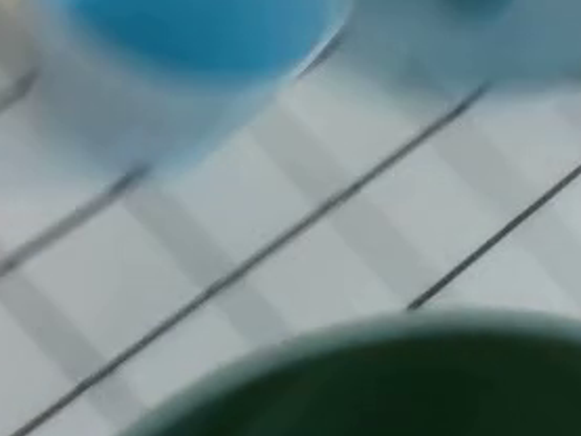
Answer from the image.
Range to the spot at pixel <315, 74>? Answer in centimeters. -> Somewhere near 40.5 cm.
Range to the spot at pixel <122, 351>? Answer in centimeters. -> Somewhere near 35.2 cm.
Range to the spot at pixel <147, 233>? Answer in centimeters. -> Somewhere near 36.8 cm.
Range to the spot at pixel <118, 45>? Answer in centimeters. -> Somewhere near 37.6 cm.
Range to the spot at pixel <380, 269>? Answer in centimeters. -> Somewhere near 38.2 cm.
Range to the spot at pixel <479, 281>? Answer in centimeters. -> Somewhere near 38.9 cm.
